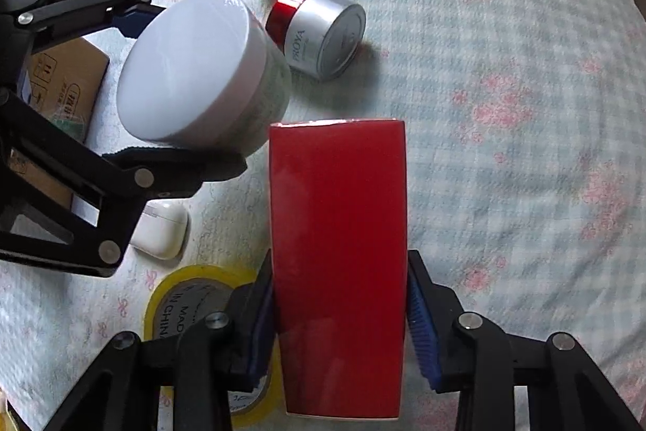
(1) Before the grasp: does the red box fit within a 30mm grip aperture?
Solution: No.
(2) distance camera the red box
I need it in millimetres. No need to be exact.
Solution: 95mm.
